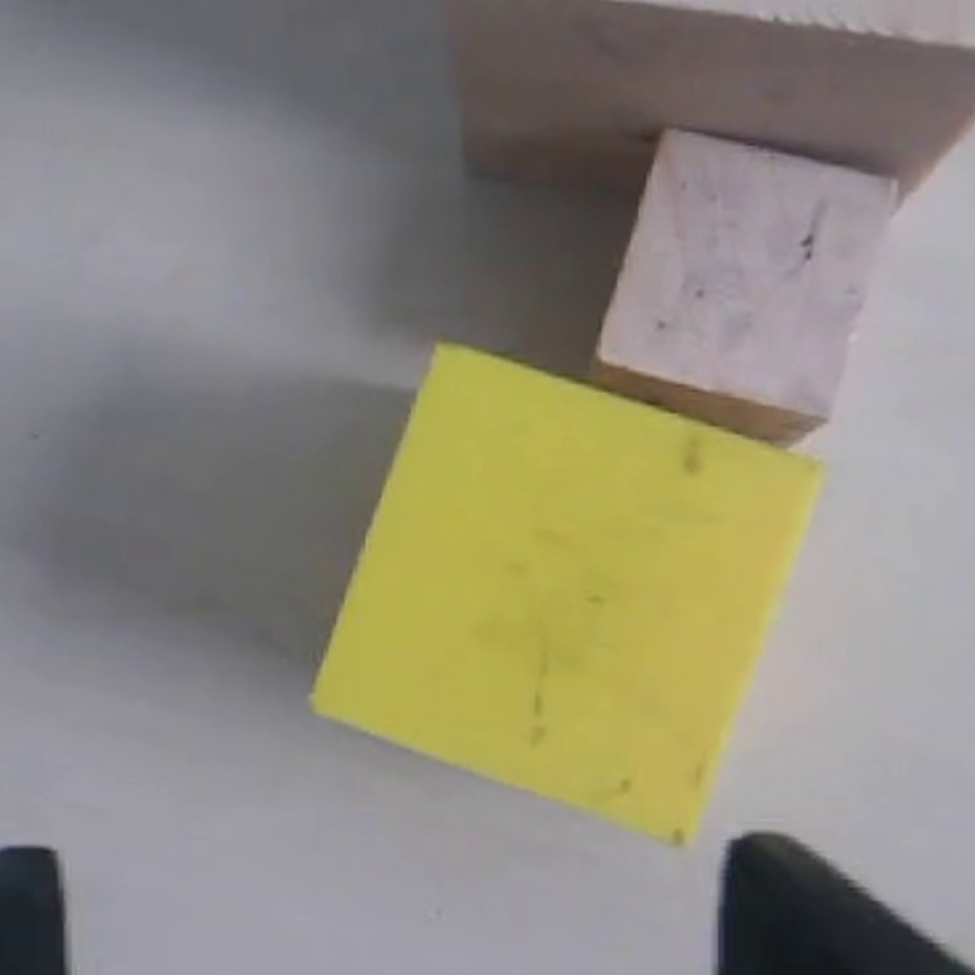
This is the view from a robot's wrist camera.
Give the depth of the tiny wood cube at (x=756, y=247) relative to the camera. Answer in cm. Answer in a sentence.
I'd estimate 21.2 cm.
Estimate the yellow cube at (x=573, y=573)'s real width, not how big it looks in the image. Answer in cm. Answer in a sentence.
I'd estimate 6.0 cm.
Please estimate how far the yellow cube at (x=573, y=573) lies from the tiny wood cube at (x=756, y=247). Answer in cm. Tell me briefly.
Straight line: 6.4 cm.
